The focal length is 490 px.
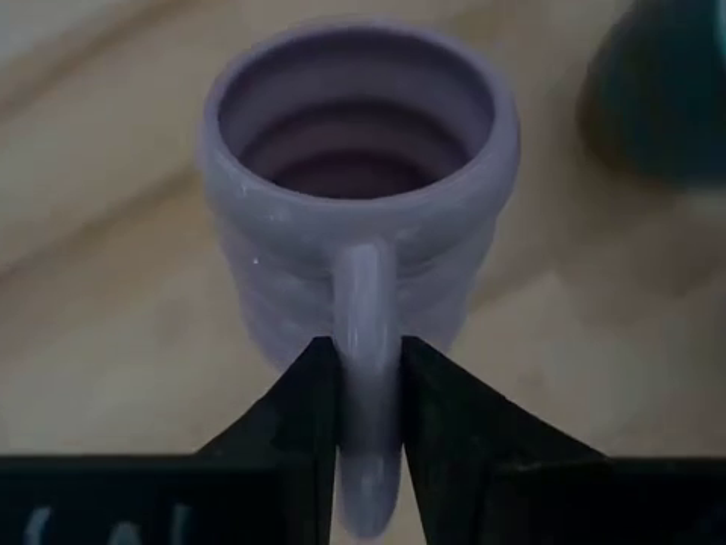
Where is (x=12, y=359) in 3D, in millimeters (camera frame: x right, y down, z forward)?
(-182, 45, 239)

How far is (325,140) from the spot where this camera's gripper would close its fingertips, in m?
0.083

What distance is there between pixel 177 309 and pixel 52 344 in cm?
6.8

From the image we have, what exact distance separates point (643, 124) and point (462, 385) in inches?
6.69

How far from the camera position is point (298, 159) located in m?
0.161

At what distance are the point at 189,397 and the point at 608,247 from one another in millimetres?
239

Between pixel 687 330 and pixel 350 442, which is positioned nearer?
pixel 350 442

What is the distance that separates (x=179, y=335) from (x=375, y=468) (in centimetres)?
18.3

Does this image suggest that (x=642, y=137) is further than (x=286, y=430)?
Yes

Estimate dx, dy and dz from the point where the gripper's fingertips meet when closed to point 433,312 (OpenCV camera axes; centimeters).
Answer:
(1.7, -0.9, 2.8)

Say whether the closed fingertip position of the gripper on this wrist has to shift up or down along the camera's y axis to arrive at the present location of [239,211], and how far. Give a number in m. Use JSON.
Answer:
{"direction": "up", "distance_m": 0.035}

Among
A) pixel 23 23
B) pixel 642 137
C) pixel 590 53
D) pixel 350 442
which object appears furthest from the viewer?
pixel 590 53

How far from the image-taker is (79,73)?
0.782 feet

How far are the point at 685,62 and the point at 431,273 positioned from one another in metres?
0.120

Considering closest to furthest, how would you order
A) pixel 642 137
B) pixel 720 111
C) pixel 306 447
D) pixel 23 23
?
pixel 306 447 < pixel 720 111 < pixel 642 137 < pixel 23 23

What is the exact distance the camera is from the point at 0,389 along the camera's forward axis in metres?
0.239

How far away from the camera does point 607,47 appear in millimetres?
209

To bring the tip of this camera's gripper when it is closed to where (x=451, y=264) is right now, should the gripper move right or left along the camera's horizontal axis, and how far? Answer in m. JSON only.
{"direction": "right", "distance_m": 0.020}

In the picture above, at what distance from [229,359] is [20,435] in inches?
4.58

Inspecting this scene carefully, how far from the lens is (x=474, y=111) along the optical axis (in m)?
0.140

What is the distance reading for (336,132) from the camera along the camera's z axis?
0.529ft

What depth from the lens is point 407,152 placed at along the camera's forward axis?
163 millimetres

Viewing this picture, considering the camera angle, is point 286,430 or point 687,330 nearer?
point 286,430

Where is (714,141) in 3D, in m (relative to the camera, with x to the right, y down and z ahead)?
(0.122, -0.046, 0.179)

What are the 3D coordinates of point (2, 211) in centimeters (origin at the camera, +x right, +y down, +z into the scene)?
(-18.5, -3.1, 23.6)

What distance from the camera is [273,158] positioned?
0.506 ft

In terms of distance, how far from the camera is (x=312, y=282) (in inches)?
4.74
